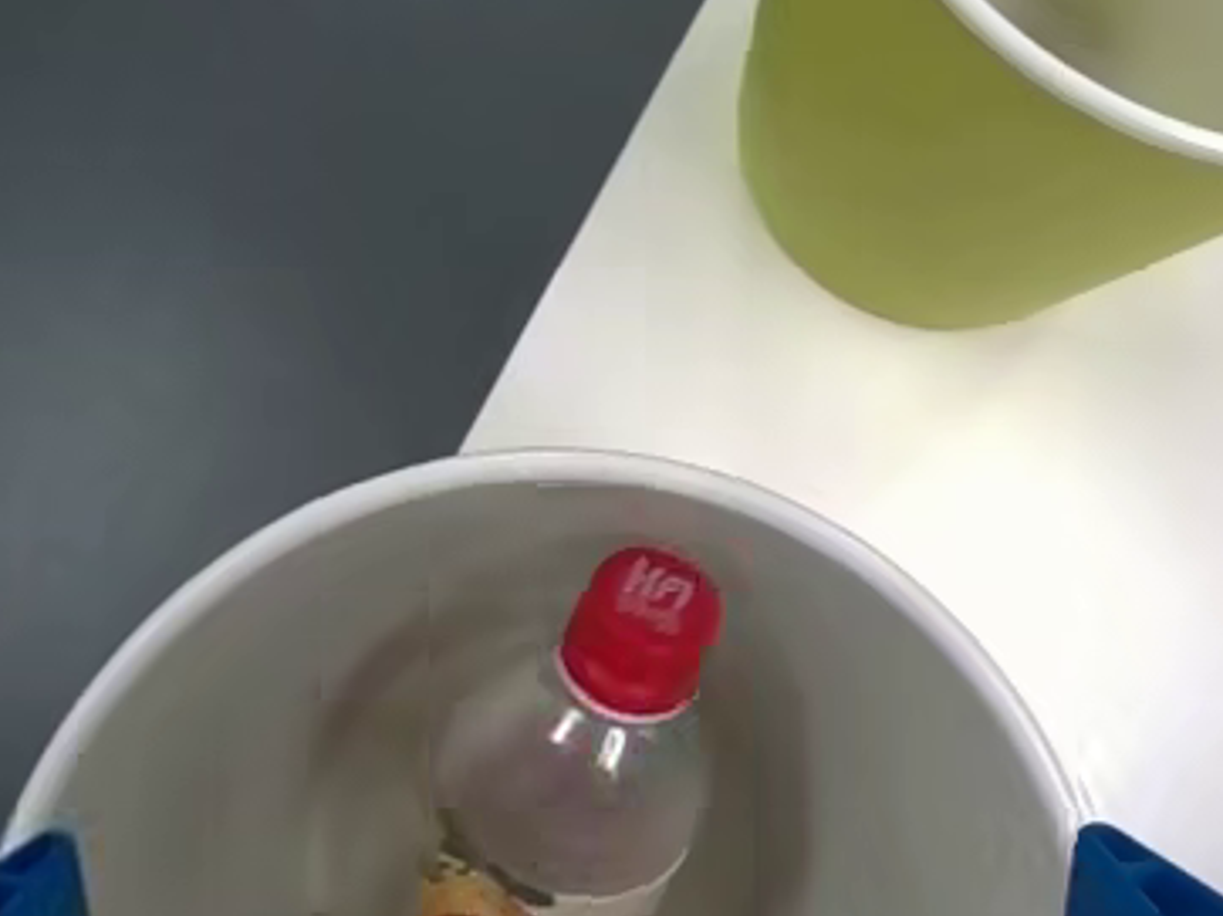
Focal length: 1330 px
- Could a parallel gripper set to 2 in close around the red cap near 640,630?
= yes
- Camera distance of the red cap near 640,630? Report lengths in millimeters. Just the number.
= 299
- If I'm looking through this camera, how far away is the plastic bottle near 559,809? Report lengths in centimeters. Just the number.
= 32.1
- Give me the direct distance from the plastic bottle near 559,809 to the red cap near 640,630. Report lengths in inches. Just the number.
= 2.1
